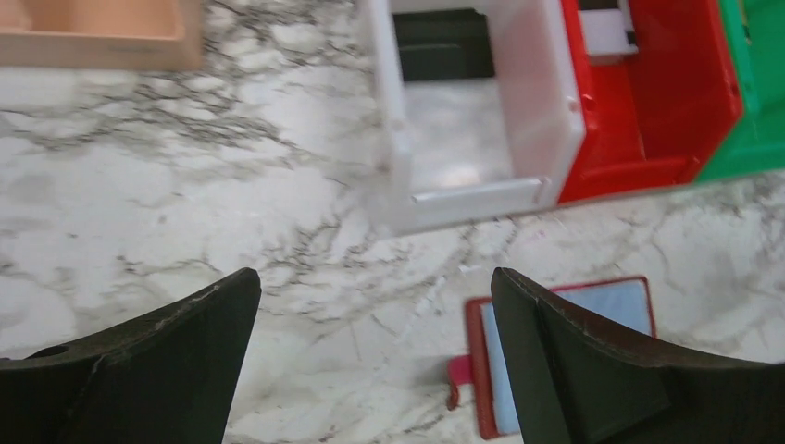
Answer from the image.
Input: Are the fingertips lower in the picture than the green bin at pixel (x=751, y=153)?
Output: yes
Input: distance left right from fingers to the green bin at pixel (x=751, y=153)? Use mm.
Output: right by 294 millimetres
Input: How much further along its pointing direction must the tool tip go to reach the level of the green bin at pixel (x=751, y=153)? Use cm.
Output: 16.7 centimetres
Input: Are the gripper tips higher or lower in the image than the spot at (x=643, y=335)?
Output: higher
